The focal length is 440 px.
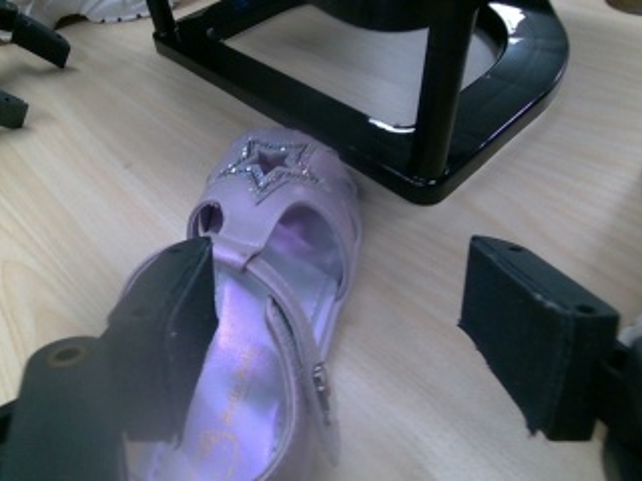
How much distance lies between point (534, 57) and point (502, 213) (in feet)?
0.41

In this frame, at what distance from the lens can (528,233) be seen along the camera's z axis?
20.3 cm

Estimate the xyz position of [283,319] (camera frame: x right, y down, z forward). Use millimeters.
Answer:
(-10, 22, 120)

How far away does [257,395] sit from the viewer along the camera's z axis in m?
0.14

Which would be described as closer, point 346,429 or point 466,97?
point 346,429

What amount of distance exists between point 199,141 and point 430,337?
17.7 cm

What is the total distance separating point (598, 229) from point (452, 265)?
70mm

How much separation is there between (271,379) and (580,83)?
0.26 metres

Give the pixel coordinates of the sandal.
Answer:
(277,223)

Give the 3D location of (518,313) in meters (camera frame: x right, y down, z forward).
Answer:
(0.036, 0.013, 0.081)

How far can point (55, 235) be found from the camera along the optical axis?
22.0 centimetres

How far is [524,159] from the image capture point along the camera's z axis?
235 millimetres

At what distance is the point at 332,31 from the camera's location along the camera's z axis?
0.34 m

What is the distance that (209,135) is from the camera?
0.27 m

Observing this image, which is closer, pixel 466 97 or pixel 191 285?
pixel 191 285

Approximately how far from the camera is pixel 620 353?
7.2 centimetres

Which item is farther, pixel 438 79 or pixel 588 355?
pixel 438 79

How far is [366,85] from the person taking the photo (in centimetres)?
28.7
